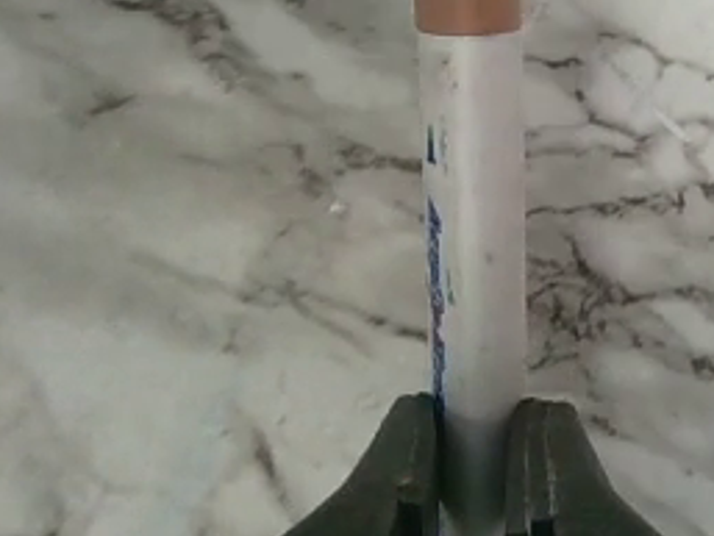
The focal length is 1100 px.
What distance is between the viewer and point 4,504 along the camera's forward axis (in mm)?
208

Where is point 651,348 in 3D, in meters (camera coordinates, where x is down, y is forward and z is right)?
(0.013, 0.170, 0.047)

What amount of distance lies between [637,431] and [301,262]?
0.06m

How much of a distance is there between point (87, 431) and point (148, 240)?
0.04 meters

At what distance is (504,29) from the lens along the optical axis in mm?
126

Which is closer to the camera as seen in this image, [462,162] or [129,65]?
[462,162]

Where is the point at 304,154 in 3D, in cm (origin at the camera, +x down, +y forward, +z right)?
(-1.8, 17.6, -0.8)

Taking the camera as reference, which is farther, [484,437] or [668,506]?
[668,506]

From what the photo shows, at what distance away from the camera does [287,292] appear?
18.3 cm

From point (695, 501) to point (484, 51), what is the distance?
0.09 meters

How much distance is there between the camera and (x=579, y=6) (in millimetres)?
160

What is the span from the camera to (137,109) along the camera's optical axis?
18.1 cm

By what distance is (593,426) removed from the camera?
0.18m

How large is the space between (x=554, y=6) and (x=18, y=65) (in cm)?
8.6

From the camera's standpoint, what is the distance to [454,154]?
13.0cm

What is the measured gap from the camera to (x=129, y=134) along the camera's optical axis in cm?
18.3

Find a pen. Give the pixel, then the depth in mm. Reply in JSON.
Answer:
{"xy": [473, 198], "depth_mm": 130}

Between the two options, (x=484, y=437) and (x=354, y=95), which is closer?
(x=484, y=437)
